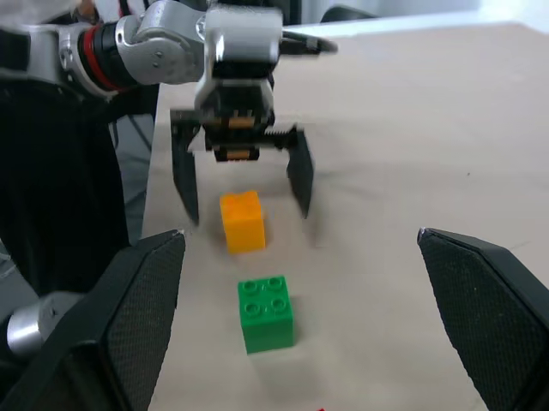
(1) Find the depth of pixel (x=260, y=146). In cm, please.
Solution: 28.5
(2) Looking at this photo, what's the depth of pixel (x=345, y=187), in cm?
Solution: 32.4
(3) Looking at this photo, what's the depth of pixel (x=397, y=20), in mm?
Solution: 804
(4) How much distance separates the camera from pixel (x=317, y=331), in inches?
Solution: 8.6
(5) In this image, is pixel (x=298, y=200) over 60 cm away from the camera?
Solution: Nope.
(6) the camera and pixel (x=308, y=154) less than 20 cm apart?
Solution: Nope.
